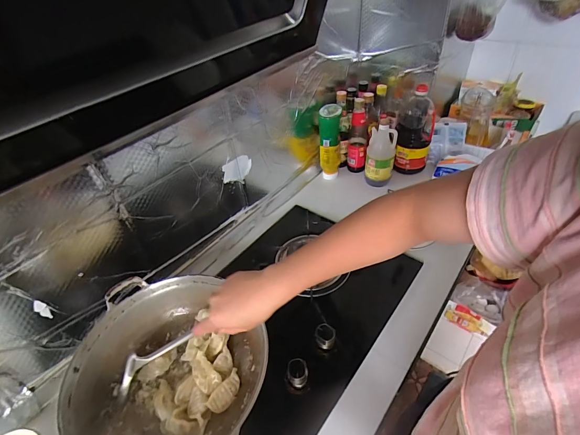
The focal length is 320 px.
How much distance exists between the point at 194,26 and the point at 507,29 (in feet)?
3.646

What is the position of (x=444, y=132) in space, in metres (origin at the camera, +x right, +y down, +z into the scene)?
(0.500, -0.273, 1.041)

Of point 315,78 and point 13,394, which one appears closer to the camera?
point 13,394

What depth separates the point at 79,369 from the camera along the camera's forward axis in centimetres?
52.2

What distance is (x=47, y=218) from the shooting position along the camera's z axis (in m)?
0.766

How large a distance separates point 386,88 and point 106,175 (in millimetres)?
844

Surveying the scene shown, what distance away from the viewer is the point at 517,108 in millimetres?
1082

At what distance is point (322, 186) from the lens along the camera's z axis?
106.5 centimetres

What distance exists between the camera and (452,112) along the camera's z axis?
1.148 meters

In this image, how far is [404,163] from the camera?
1.041 m

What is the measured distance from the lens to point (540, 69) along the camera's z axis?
98.2cm

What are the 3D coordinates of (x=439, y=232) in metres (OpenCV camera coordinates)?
(0.170, 0.017, 0.367)

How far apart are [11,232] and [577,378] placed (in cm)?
96.4

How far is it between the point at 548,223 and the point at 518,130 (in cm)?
100.1

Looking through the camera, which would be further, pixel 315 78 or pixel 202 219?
pixel 315 78

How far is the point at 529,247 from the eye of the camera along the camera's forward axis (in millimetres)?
260

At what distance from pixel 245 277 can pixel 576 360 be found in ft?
1.111

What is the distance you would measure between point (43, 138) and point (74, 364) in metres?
0.498

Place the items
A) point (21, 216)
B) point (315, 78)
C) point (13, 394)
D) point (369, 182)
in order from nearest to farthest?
point (13, 394) → point (21, 216) → point (315, 78) → point (369, 182)

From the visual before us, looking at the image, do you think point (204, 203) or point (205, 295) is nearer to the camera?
point (205, 295)

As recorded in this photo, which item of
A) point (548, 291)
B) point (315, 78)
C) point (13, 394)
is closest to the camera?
point (548, 291)

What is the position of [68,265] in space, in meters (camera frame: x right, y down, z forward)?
(-0.468, 0.103, 0.684)

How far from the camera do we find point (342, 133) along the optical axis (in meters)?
1.030
